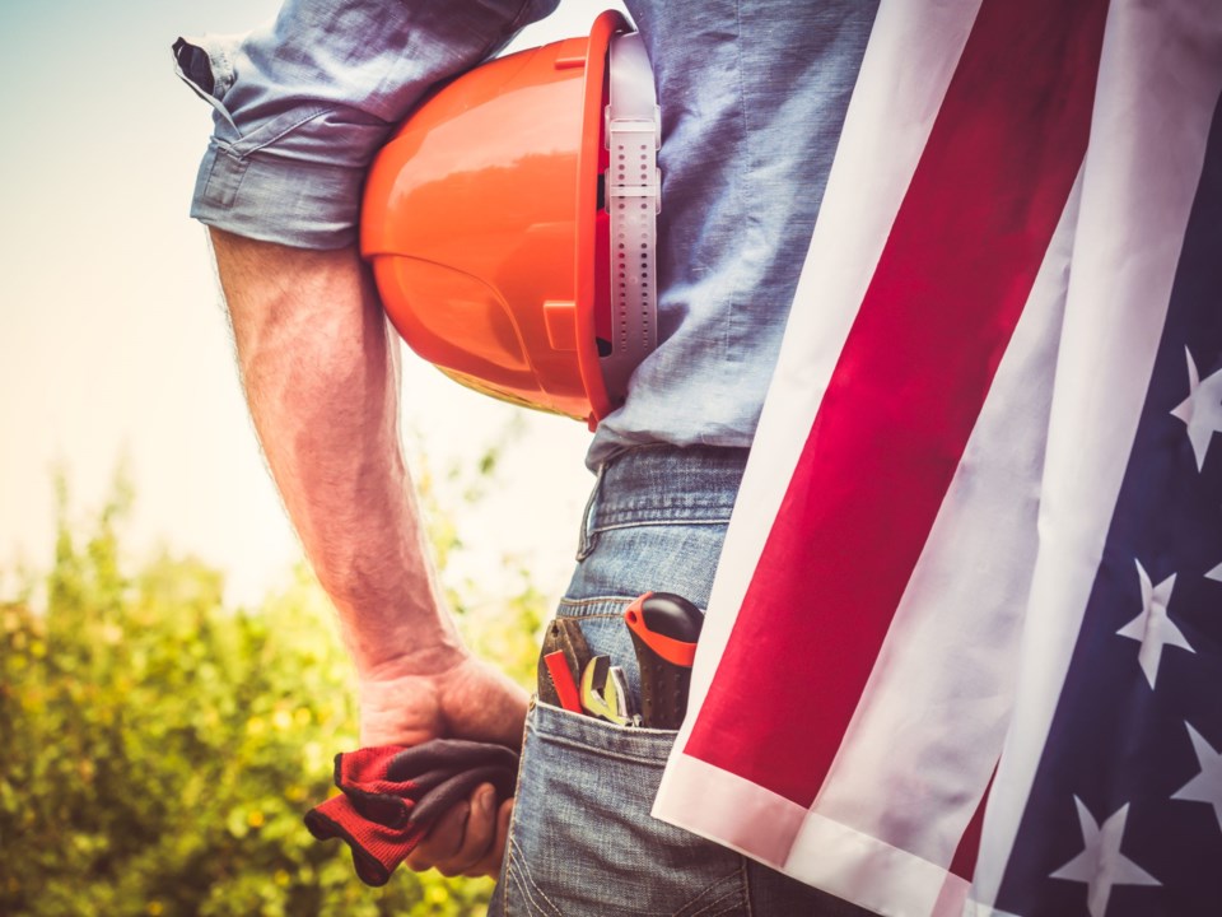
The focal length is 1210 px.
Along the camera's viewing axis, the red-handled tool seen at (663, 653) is 63 cm out.
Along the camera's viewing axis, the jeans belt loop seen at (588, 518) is 73 cm out.
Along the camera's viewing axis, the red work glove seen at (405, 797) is 81 cm out.
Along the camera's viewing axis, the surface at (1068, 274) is 59 cm out.
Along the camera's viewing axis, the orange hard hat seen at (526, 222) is 68 cm out.
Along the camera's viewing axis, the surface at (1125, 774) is 55 cm out.
